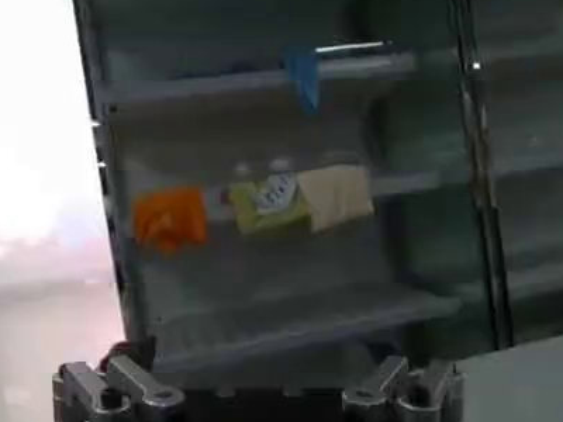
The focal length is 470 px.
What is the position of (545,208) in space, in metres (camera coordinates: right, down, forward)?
(0.973, -0.005, 1.863)

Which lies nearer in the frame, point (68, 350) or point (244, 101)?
point (244, 101)

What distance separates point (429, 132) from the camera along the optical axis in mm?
1419

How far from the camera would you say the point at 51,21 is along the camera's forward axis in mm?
1620

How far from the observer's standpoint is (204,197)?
1235mm

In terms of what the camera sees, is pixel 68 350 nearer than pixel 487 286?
No

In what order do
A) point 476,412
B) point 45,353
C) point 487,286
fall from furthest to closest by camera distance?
1. point 45,353
2. point 487,286
3. point 476,412

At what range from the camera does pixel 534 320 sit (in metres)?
1.801

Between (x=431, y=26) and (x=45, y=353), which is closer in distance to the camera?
(x=431, y=26)

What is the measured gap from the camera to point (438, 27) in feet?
4.301

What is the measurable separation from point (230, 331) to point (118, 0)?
1.058 m

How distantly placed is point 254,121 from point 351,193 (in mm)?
500

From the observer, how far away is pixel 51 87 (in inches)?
63.47

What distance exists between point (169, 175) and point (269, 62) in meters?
0.527

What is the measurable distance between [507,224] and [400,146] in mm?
569

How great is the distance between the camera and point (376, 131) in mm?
1680

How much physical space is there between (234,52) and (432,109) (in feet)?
2.234

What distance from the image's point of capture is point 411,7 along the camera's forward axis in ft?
4.588

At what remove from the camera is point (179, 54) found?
1.562 meters

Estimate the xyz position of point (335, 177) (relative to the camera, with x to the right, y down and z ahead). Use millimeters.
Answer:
(140, -88, 1283)

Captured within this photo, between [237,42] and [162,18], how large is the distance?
0.863 feet

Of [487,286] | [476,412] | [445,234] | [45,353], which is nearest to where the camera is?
[476,412]

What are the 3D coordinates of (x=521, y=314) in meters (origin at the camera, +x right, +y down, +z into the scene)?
(0.861, 0.378, 1.784)
